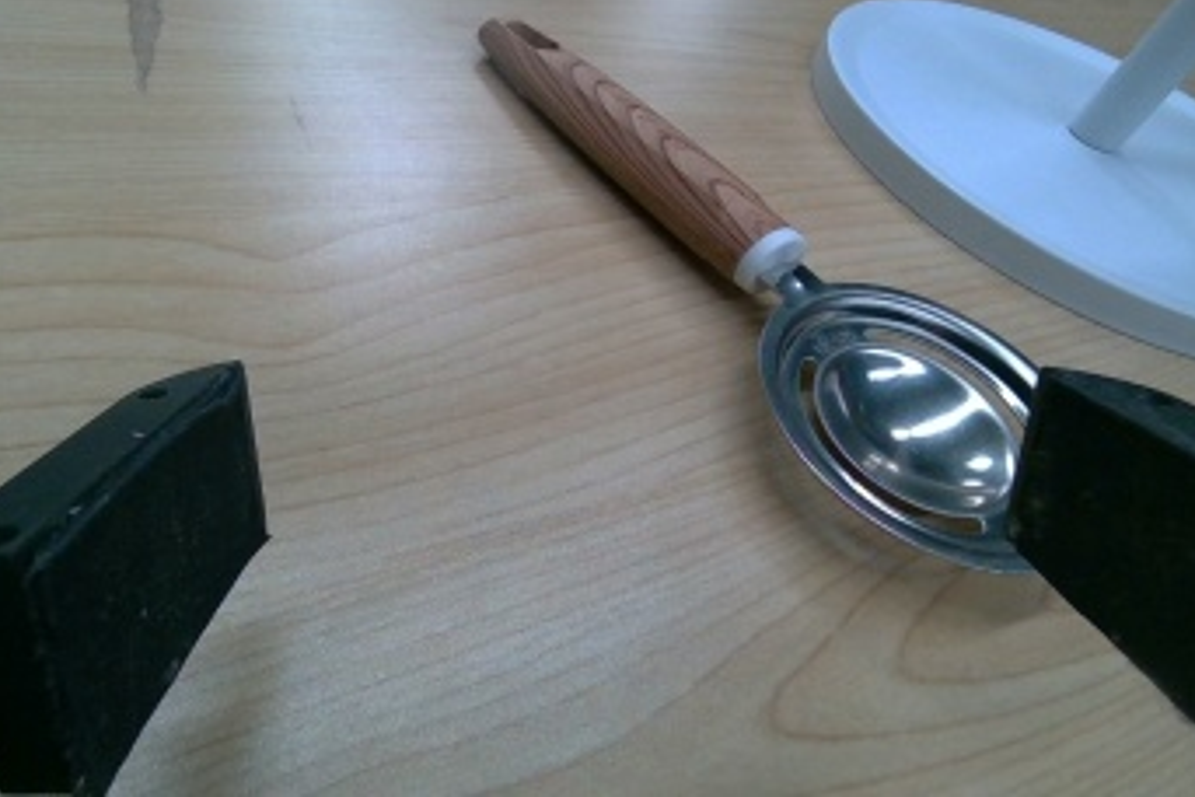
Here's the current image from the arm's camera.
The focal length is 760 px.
Q: Ignore everything else; how wide is the wooden handle seen at (665, 173)? Tell me briefly.
A: To fit around the wooden handle seen at (665, 173), the fingers should spread 19 millimeters.
Q: How far does the camera sit from the wooden handle seen at (665, 173)? Tell me briefly.
A: The wooden handle seen at (665, 173) is at a depth of 183 millimeters.
